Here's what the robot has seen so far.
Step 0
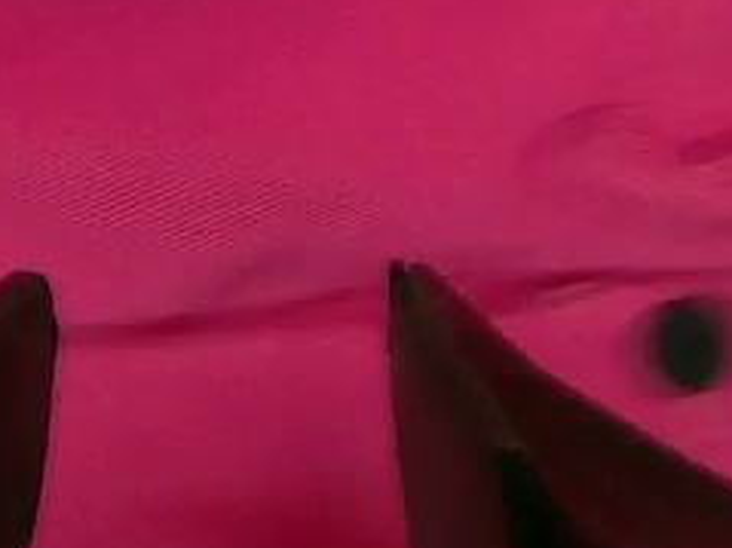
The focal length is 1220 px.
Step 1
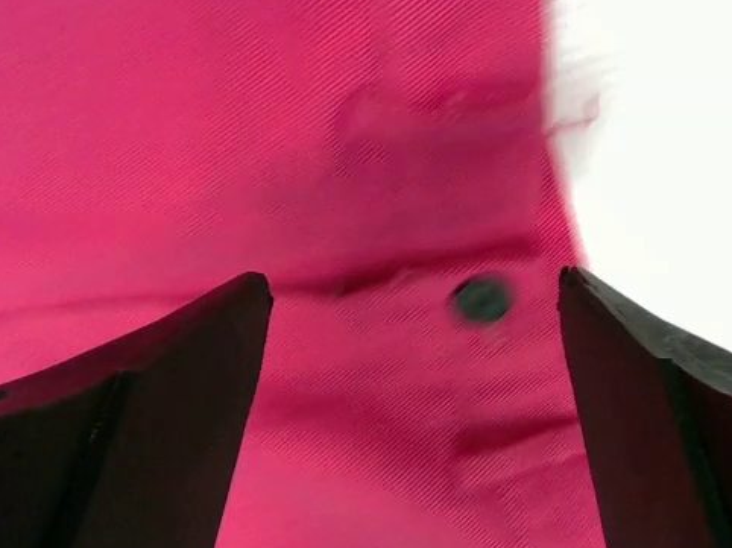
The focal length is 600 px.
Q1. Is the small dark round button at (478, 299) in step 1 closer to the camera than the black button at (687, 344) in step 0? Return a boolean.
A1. True

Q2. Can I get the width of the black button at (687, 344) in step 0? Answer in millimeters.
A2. 16

